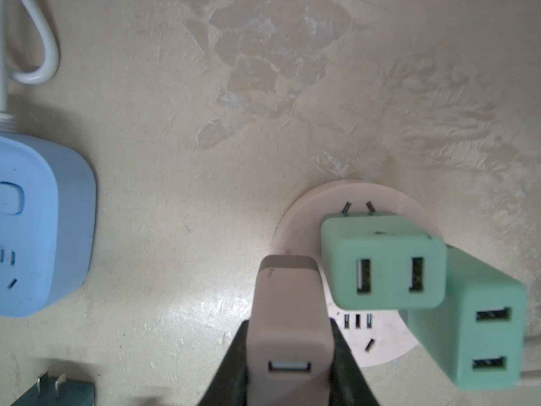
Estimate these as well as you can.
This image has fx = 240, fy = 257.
Which is more close to camera, the surface at [103, 247] or the mint green plug at [382, 263]?
the mint green plug at [382, 263]
The surface at [9, 72] is how far from the camera? No need to be exact.
15 cm, roughly.
What's the camera depth reading for the surface at [176, 116]? No need to be exact.
About 15 cm from the camera.
Quick one: depth of the surface at [115, 29]? No need to be exact.
Estimated at 15 cm.
What's the depth to the surface at [457, 217]? No need to be exact.
15 cm.
the depth at the surface at [336, 159]? No need to be exact.
Looks like 15 cm.
What distance separates the surface at [27, 257] from the camera? No need to be exact.
Around 14 cm.
